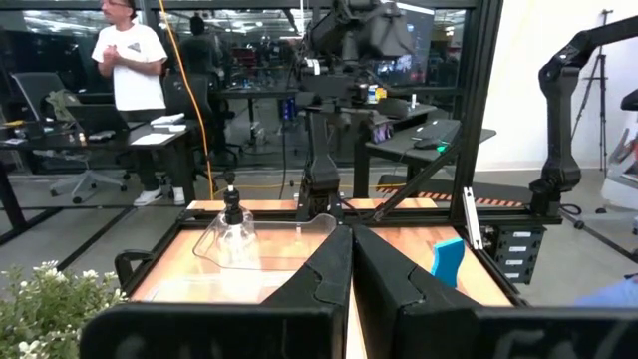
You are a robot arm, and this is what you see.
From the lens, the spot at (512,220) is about 0.83 metres away.
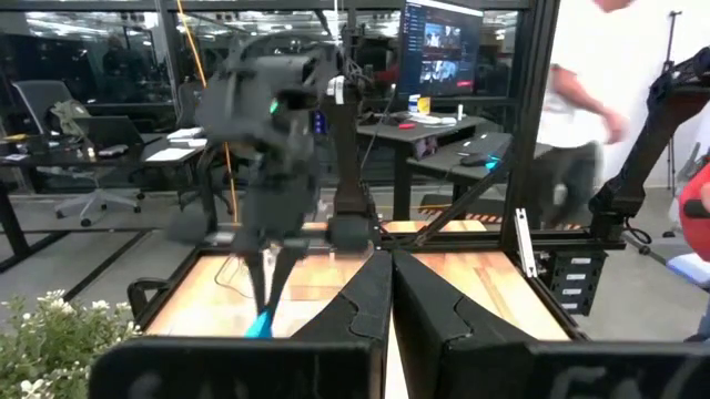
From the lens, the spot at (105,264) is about 2.18 metres away.
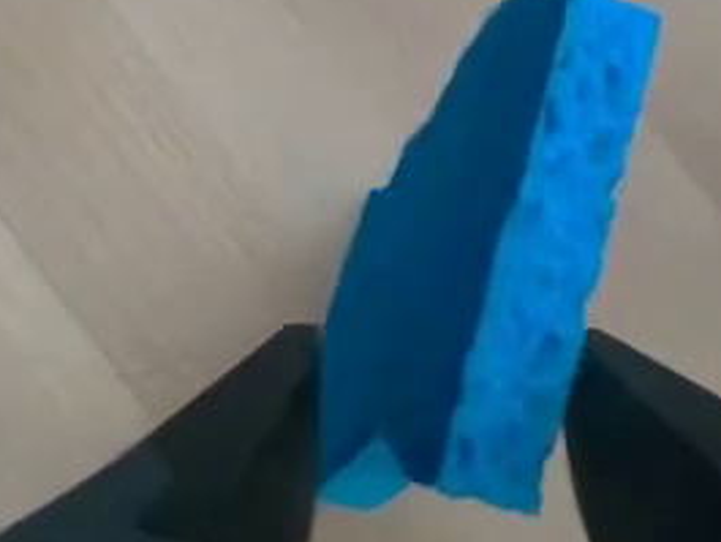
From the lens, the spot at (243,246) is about 0.20 metres away.
